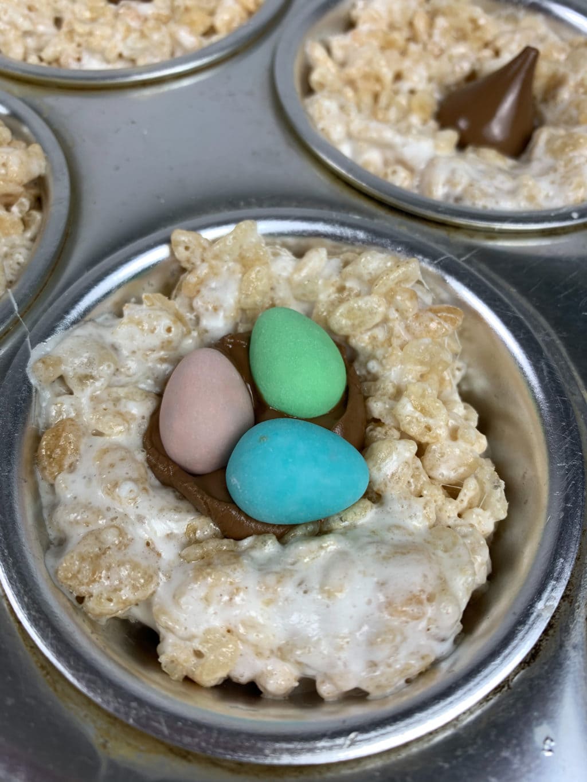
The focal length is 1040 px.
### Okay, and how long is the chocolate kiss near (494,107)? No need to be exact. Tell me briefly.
Looks like 0.02 m.

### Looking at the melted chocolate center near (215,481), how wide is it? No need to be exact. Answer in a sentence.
It measures about 0.03 m.

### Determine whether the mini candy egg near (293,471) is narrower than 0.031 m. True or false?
True

